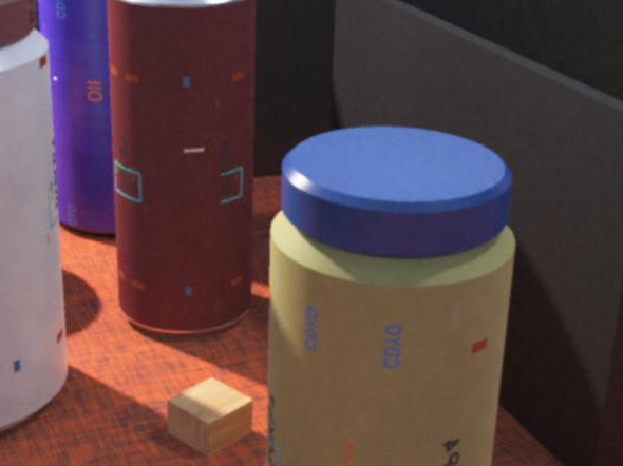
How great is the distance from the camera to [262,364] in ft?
1.38

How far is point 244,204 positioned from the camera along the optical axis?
0.42 meters

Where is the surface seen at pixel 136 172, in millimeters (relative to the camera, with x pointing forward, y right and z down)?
(409, -63, -22)

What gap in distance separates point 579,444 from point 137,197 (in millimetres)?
175

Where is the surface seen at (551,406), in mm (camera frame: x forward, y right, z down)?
(371, 77, 56)

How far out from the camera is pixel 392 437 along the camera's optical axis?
0.29 meters

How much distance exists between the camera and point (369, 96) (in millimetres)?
462

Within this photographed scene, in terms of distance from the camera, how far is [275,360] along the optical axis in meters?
0.30

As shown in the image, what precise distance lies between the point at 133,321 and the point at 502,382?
0.14m

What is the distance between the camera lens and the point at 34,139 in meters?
0.34

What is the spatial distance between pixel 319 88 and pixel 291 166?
0.986 feet

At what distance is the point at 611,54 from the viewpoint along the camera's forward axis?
0.54 metres

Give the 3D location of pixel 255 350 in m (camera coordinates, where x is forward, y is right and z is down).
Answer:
(0.429, -0.021, 0.044)

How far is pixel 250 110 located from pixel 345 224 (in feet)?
0.50

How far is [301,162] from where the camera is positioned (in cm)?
28.9

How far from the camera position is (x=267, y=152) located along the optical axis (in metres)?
0.59
